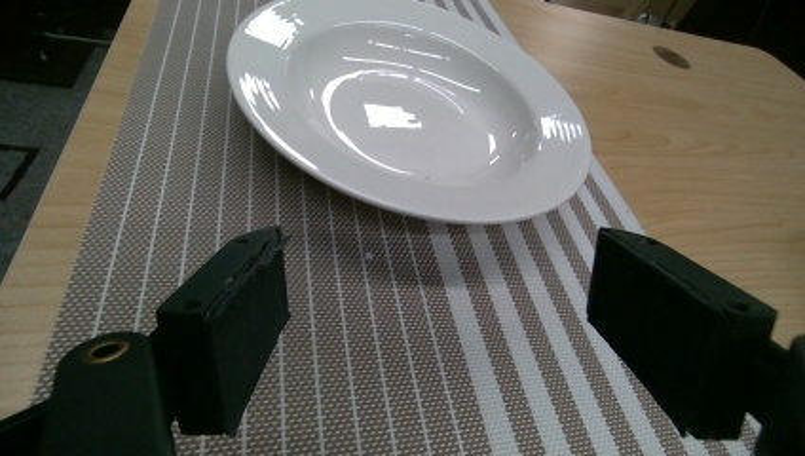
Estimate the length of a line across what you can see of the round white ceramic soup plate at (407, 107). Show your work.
Real size ≈ 19.8 cm
Edges: (233, 41), (585, 173)
Apparent size = √((585 − 233)² + (173 − 41)²) = 376 px
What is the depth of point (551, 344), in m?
0.191
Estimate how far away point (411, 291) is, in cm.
18.9
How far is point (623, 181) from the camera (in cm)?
29.4
